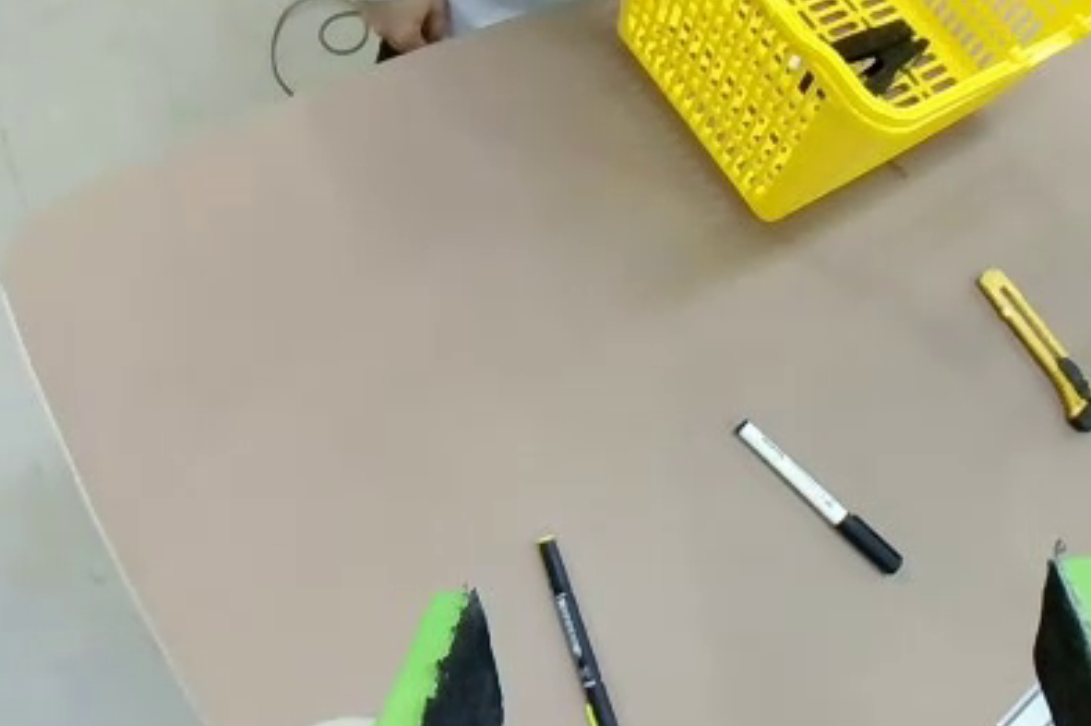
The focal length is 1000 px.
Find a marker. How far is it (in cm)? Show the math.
Position in the image: (851, 527)
Opposite edges: (737, 425), (898, 569)
Size in pixels = √((898 − 737)² + (569 − 425)²) = 216 px
Physical size ≈ 13.9 cm
Distance = focal length × physical size / size in pixels = 1000 × 13.9 / 216 = 64.4 cm
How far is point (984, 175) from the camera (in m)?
0.793
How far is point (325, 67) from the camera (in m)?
1.652
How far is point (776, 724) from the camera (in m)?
0.549
